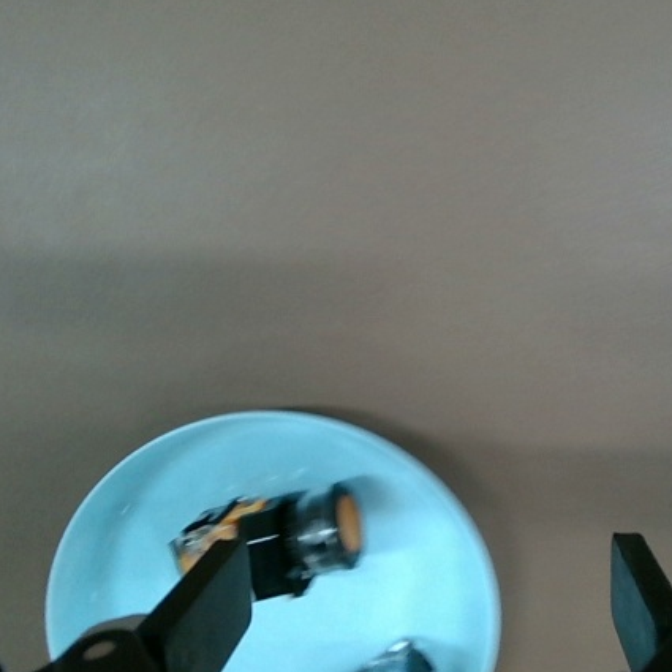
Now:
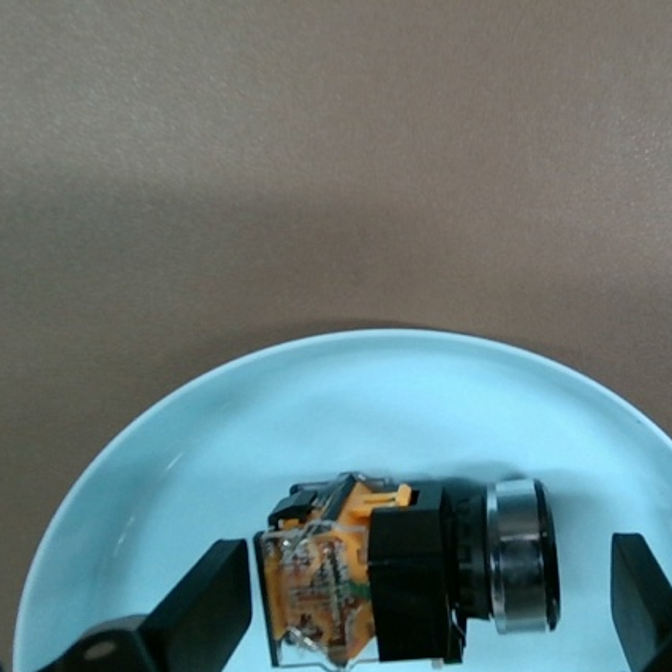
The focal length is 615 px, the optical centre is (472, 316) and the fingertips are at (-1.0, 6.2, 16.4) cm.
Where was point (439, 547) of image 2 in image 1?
[274, 531]
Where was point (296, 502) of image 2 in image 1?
[199, 517]
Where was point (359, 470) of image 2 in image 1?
[241, 495]
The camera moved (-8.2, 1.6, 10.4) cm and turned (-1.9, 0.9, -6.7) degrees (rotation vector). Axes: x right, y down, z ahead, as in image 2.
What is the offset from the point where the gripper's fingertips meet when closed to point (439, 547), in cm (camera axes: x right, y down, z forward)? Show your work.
In image 1: (274, 531)
Lens distortion: small
Corrected for the turn = (274, 531) rotated by (1.9, -0.9, 6.7) degrees = (243, 485)
Parallax in x = 243 - 439 = -196 px
Pixels from centre = 243 - 472 = -229 px
Depth = (focal length * move right - pixels from centre * move ahead) / parallax = (615 * (-8.2) - (-229) * 10.4) / (-196) = (-5043 - (-2381.6)) / (-196) = -2661.4 / (-196) = 13.6 cm
Right of the camera = (x - centre x) * depth / focal length = (439 - 472) * 13.6 / 615 = -0.7 cm
Down from the camera = (y - centre y) * depth / focal length = (547 - 316) * 13.6 / 615 = 5.1 cm
Offset = (right, down, depth) - fingertips = (-0.7, 5.1, 13.6) - (-1.0, 6.2, 16.4) = (0.3, -1.1, -2.8) cm
Would the fingertips close on that exact spot? maybe
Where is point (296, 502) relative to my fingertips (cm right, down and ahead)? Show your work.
In image 1: (199, 517)
Lens distortion: small
Corrected for the turn = (199, 517) rotated by (1.9, -0.9, 6.7) degrees = (170, 463)
Parallax in x = 170 - 296 = -126 px
Pixels from centre = 170 - 472 = -302 px
Depth = (focal length * move right - pixels from centre * move ahead) / parallax = (615 * (-8.2) - (-302) * 10.4) / (-126) = (-5043 - (-3140.8)) / (-126) = -1902.2 / (-126) = 15.1 cm
Right of the camera = (x - centre x) * depth / focal length = (296 - 472) * 15.1 / 615 = -4.3 cm
Down from the camera = (y - centre y) * depth / focal length = (502 - 316) * 15.1 / 615 = 4.6 cm
Offset = (right, down, depth) - fingertips = (-4.3, 4.6, 15.1) - (-1.0, 6.2, 16.4) = (-3.3, -1.6, -1.3) cm
Would the fingertips close on that exact spot? no
